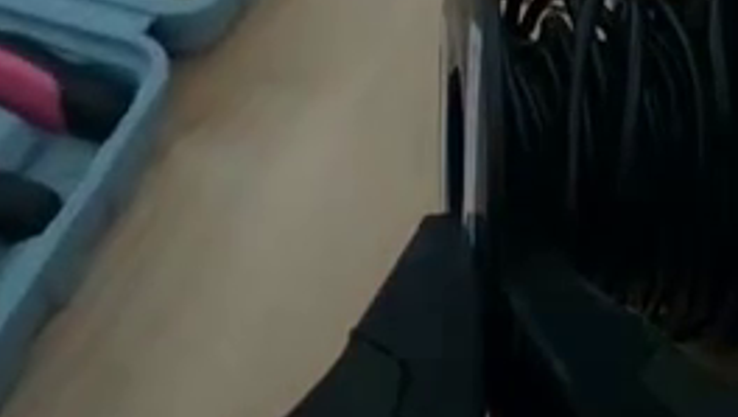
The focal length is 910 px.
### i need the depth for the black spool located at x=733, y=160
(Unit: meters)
Roughly 0.119 m.

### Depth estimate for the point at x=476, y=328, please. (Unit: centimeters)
Roughly 7.8 cm.

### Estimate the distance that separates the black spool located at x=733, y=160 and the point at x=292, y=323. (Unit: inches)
Roughly 4.8 in.

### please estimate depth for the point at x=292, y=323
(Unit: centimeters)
Roughly 21.7 cm.

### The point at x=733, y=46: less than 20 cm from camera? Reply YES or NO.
YES.

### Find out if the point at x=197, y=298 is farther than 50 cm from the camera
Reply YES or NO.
NO.

